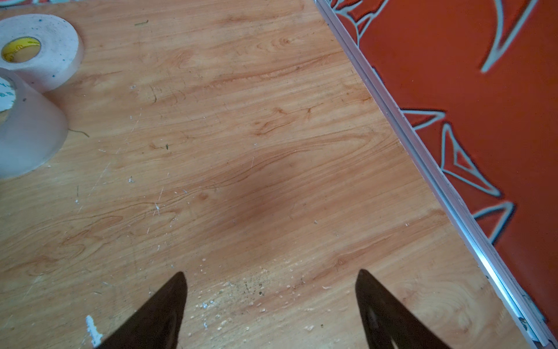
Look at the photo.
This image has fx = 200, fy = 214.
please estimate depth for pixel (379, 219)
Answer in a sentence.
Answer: From where the picture was taken, pixel (379, 219) is about 22.8 cm away.
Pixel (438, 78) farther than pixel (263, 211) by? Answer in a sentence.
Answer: Seen from the camera, pixel (438, 78) lies further off than pixel (263, 211) by about 5.8 cm.
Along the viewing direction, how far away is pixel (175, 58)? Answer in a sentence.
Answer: Pixel (175, 58) has a depth from the camera of 28.0 cm.
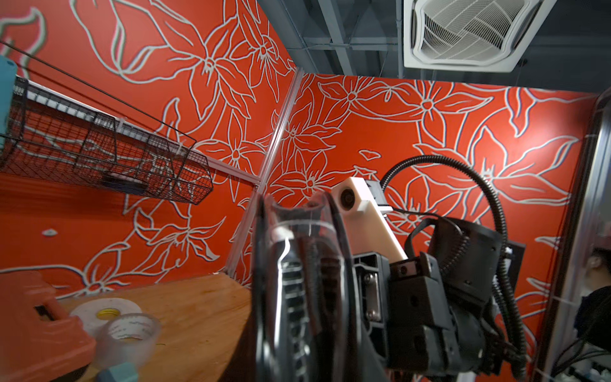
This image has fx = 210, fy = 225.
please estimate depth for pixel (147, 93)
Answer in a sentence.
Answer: From where the picture was taken, pixel (147, 93) is about 54.5 cm away.
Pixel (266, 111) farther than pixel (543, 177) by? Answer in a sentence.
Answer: Seen from the camera, pixel (266, 111) lies further off than pixel (543, 177) by about 32.5 cm.
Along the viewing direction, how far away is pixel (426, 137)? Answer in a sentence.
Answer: Pixel (426, 137) has a depth from the camera of 76.2 cm.
